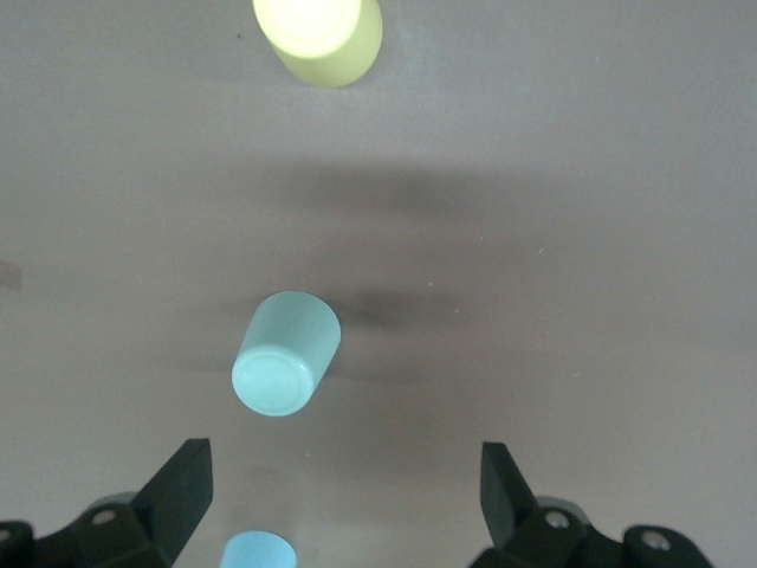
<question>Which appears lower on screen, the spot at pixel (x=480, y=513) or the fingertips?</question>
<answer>The spot at pixel (x=480, y=513).</answer>
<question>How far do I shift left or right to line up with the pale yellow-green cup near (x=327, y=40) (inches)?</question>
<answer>0.7 inches to the left.</answer>
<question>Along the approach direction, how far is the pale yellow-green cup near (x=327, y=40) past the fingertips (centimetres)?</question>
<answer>About 10.0 centimetres.</answer>
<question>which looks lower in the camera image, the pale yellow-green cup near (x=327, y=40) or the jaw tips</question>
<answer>The jaw tips.</answer>
